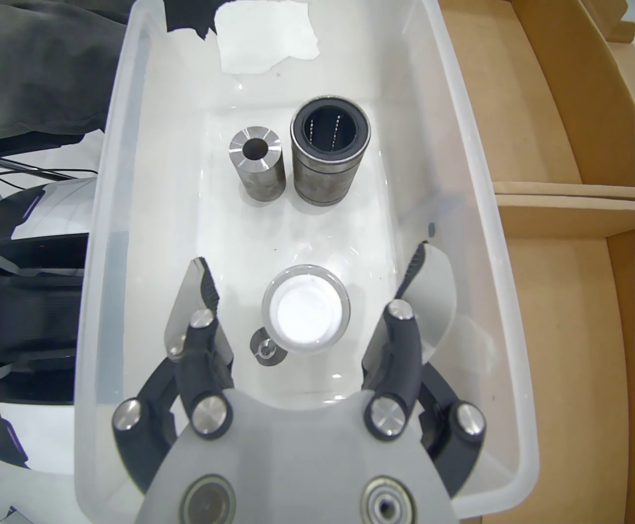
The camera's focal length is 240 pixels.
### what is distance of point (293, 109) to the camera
0.232 m

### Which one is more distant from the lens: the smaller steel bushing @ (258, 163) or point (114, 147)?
the smaller steel bushing @ (258, 163)

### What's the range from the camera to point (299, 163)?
0.163 m

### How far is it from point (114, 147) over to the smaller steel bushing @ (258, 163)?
0.081 m

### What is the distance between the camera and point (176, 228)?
0.195 m

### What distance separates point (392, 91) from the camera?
0.202 m

